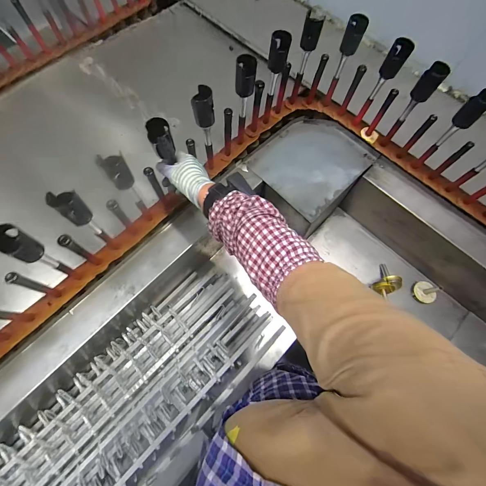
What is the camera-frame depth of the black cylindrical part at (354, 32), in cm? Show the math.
Edge pixels: (361, 13), (345, 56)
Real size across the view ≈ 10.5 cm
Size in the image = sqrt((361 - 345)^2 + (56 - 13)^2) = 46 px
Focal length ≈ 270 px
Depth = focal length * real size / size in the image = 270 * 10.5 / 46 = 61.6 cm
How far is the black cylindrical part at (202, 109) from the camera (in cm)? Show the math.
Edge pixels: (200, 84), (205, 128)
Real size across the view ≈ 8.6 cm
Size in the image = sqrt((205 - 200)^2 + (128 - 84)^2) = 44 px
Depth = focal length * real size / size in the image = 270 * 8.6 / 44 = 52.8 cm
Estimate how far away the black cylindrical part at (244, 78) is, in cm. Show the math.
Edge pixels: (247, 53), (244, 97)
Real size across the view ≈ 9.1 cm
Size in the image = sqrt((247 - 244)^2 + (97 - 53)^2) = 44 px
Depth = focal length * real size / size in the image = 270 * 9.1 / 44 = 55.8 cm
